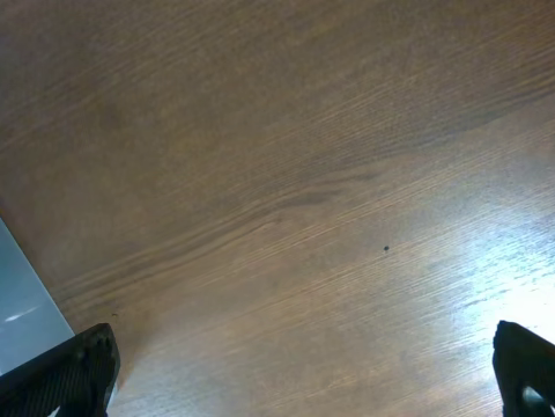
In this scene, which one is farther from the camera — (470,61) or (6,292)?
(6,292)

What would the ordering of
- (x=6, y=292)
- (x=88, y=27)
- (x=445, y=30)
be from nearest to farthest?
(x=445, y=30) < (x=88, y=27) < (x=6, y=292)

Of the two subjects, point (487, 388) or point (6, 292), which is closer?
point (487, 388)

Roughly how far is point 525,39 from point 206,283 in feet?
1.19

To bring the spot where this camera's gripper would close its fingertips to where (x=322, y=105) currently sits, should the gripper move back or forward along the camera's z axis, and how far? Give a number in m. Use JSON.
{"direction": "forward", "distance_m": 0.240}

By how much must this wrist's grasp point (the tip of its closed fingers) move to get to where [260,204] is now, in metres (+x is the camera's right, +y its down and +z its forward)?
(-0.020, -0.038, 0.262)

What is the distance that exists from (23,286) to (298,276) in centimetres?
28.4

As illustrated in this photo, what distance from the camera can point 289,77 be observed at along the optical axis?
1.096ft

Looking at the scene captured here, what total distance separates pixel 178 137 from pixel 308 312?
0.685 ft

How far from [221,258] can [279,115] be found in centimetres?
14.8

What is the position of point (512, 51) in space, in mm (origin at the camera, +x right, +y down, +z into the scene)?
(203, -135, 310)

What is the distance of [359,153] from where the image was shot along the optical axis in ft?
1.11

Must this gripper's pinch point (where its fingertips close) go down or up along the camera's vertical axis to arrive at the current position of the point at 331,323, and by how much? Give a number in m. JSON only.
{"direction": "down", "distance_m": 0.079}

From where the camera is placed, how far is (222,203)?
360 mm

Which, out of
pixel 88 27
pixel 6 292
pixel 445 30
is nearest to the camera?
pixel 445 30

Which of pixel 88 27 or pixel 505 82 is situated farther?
pixel 88 27

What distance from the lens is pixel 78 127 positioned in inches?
14.29

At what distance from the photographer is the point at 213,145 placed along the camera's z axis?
1.154 ft

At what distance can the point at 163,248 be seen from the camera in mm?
374

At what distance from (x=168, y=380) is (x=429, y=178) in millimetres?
334

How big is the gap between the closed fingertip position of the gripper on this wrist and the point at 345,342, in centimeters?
30.1

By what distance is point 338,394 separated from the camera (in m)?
0.38

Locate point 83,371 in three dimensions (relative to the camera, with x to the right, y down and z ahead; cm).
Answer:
(-4.2, 3.6, 8.4)

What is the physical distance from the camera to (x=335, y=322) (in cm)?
36.9

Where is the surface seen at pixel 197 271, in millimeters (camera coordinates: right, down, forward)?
(-79, 62, 375)

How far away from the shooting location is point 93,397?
0.292ft

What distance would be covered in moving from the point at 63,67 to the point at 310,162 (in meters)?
0.24
